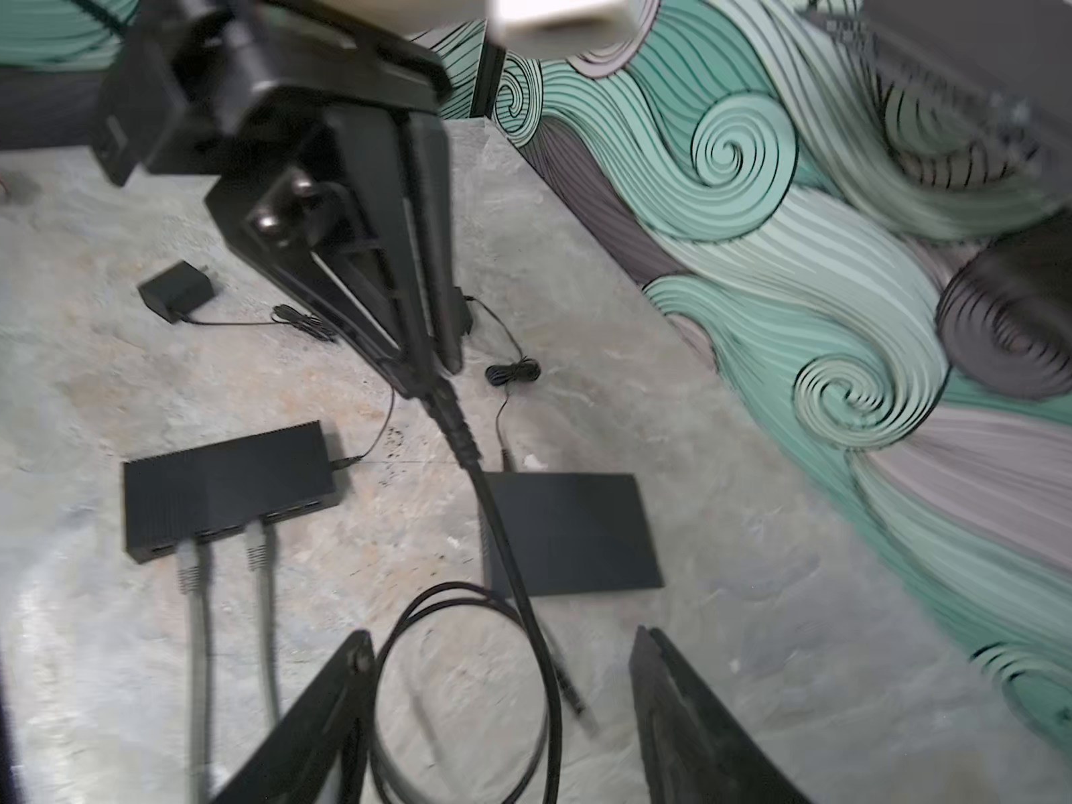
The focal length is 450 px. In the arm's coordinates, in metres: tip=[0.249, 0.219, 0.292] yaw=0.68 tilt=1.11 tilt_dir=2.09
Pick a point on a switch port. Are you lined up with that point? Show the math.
Switch port: pixel (218, 528)
Going straight down, the gripper lands at: (375, 714)
Offset right in the image ~ -0.130 m
Offset up in the image ~ 0.106 m
Image right, in the arm's axes = (cos(yaw), sin(yaw)) = (cos(0.68), sin(0.68)) = (0.778, 0.629)
Image up, in the arm's axes = (-sin(yaw), cos(yaw)) = (-0.629, 0.778)
Move = offset right * image right + offset up * image up = -0.130 * (0.778, 0.629) + 0.106 * (-0.629, 0.778) = (-0.168, 0.001) m
Goal = tip + move = (0.249, 0.219) + (-0.168, 0.001) = (0.081, 0.220) m
Distance to move = sqrt((-0.168)**2 + 0.001**2) = 0.168 m
Lined up (within 0.02 m)? 0.168 >= 0.02, so no
